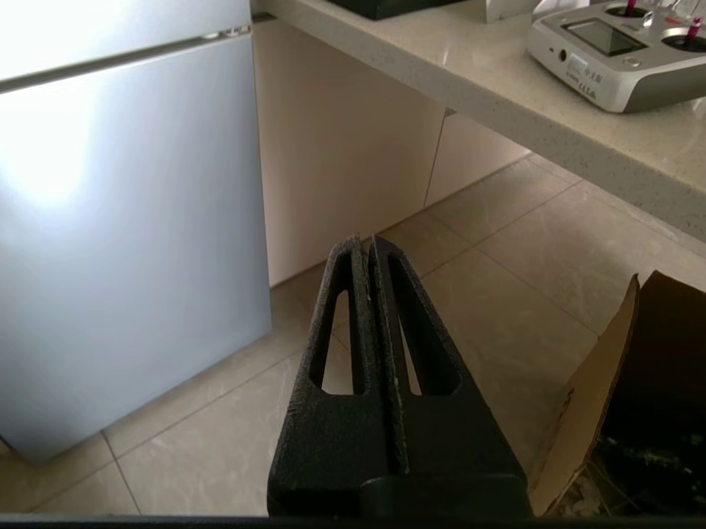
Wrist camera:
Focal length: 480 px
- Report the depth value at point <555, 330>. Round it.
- Point <555, 330> sits about 138 cm away.
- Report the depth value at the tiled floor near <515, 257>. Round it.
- The tiled floor near <515, 257> sits about 158 cm away.
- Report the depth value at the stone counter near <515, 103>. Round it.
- The stone counter near <515, 103> sits about 49 cm away.
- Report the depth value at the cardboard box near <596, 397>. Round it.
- The cardboard box near <596, 397> sits about 87 cm away.
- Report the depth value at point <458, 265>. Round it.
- Point <458, 265> sits about 153 cm away.
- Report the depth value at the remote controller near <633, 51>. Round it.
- The remote controller near <633, 51> sits about 48 cm away.
